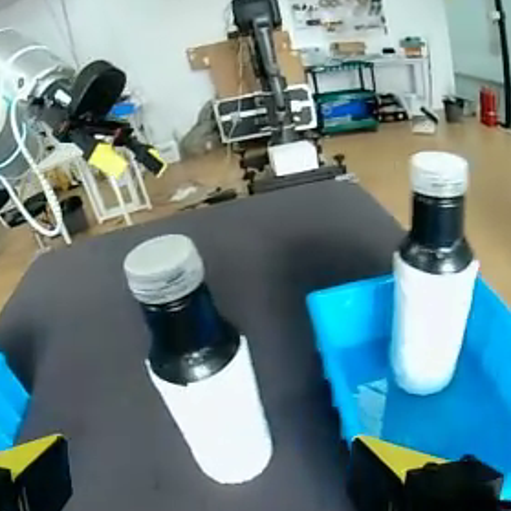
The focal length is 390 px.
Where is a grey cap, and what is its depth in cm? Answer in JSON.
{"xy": [163, 268], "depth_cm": 18.9}
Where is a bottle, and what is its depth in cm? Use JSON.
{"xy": [436, 268], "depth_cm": 23.4}
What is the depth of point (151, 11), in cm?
302.1
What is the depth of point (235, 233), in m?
0.63
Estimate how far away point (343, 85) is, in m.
3.46
